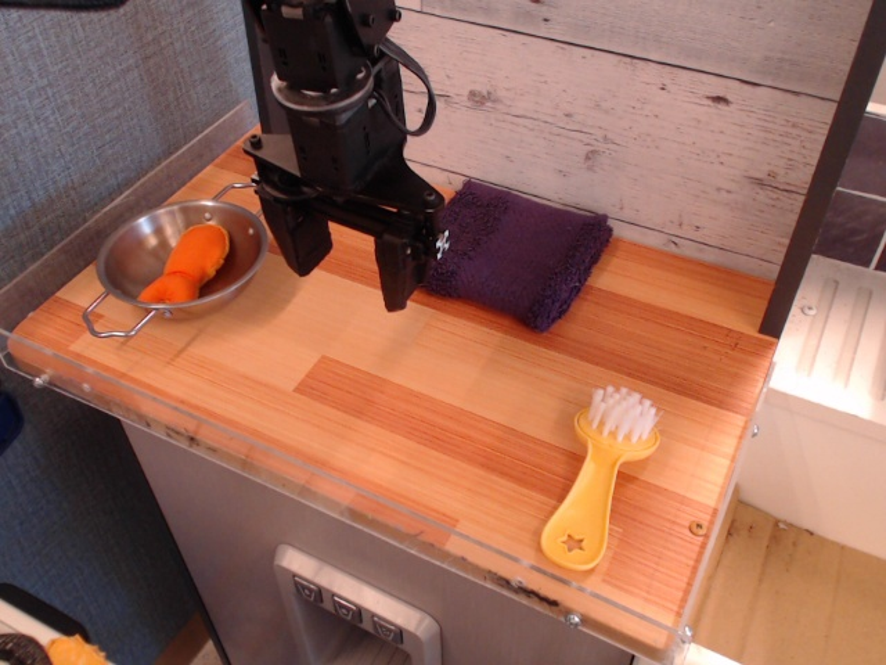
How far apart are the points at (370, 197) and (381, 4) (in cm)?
7.5
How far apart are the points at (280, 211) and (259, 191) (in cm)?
1.3
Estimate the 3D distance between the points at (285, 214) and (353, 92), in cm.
8.4
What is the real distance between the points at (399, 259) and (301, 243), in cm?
6.7
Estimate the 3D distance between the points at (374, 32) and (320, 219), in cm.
11.6
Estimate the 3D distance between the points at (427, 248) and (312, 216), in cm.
7.3
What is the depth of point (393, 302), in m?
0.386
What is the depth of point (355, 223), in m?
0.374
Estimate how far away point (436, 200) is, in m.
0.343
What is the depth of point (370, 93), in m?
0.337
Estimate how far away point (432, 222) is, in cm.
35.1
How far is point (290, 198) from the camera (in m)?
0.383
